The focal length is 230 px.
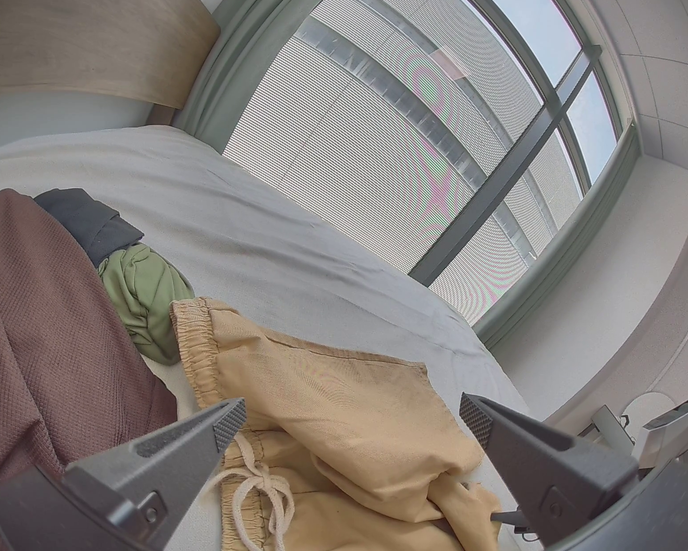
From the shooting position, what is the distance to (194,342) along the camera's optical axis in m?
0.15

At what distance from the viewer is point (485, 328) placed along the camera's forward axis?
1585 mm

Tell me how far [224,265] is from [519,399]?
122.7 cm

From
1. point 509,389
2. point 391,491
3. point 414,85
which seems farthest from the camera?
point 414,85

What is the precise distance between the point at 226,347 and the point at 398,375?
331mm

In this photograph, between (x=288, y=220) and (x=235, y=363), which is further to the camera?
(x=288, y=220)

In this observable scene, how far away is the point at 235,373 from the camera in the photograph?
14.2cm

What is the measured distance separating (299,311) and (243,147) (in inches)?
39.04

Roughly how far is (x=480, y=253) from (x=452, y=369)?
3.631ft

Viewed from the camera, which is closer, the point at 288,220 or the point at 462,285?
the point at 288,220

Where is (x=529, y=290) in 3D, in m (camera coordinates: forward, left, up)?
(1.474, -1.445, -0.107)

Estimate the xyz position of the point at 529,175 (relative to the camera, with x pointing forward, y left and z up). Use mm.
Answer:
(1184, -1216, 672)

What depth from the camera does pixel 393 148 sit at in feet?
3.64

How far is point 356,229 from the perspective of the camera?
130.6 centimetres

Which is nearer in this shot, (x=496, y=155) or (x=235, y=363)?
(x=235, y=363)

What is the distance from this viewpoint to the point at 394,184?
3.982ft

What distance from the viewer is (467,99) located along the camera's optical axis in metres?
1.01

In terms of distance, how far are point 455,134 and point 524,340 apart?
1.67 metres

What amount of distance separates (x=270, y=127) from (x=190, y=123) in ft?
1.20

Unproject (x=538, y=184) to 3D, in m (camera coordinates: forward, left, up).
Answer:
(1.220, -1.336, 0.645)

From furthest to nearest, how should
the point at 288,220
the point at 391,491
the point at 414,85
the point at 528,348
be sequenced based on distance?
1. the point at 528,348
2. the point at 414,85
3. the point at 288,220
4. the point at 391,491

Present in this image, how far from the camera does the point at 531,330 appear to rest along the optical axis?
1546 mm

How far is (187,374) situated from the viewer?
0.469ft
